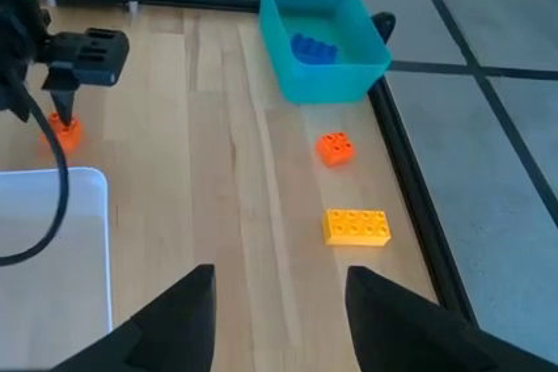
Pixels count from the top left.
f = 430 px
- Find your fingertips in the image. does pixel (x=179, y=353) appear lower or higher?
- Pixel (x=179, y=353) is lower in the image.
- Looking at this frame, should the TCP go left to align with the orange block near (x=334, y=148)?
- no
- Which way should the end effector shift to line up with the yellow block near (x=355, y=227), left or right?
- That's right.
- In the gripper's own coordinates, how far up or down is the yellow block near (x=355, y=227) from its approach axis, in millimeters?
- For the arm to point straight at the yellow block near (x=355, y=227), its up/down shift in the end effector's frame is 104 millimeters down.
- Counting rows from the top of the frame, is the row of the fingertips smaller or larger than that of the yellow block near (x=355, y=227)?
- The row number is larger for the fingertips.
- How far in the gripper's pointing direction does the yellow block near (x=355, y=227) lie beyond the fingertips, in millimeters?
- Approx. 313 millimeters.
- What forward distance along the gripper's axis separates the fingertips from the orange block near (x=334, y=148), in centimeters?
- Around 39.5 centimeters forward.
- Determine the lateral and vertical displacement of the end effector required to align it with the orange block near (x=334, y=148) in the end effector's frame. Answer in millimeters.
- It's 100 millimeters right and 39 millimeters down in the gripper's frame.
